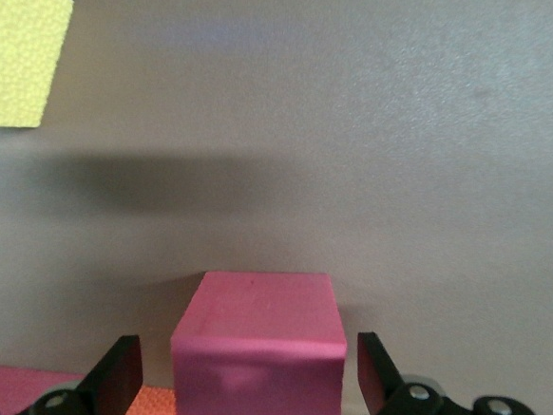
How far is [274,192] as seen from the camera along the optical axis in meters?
0.172

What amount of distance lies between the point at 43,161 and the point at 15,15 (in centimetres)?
6.6

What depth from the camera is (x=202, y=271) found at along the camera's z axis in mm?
182

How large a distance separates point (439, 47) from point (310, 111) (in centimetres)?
6.1

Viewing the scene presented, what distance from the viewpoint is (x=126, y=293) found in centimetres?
18.7

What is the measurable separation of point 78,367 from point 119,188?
0.103m

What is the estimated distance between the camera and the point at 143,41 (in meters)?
0.162

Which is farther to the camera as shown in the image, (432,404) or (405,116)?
(405,116)

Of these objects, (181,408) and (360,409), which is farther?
(360,409)

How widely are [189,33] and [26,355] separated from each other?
0.620ft

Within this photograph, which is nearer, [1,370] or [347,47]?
[347,47]

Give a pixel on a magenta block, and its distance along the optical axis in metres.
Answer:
(256,350), 0.123 metres

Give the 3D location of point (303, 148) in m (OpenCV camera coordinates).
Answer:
(0.012, -0.027, 0.167)

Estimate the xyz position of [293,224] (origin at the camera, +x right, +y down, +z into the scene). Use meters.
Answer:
(0.008, 0.008, 0.174)

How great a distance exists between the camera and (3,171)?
0.582 feet

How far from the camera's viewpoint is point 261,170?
170 mm

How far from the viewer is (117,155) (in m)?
0.173

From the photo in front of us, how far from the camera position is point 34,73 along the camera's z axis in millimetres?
155
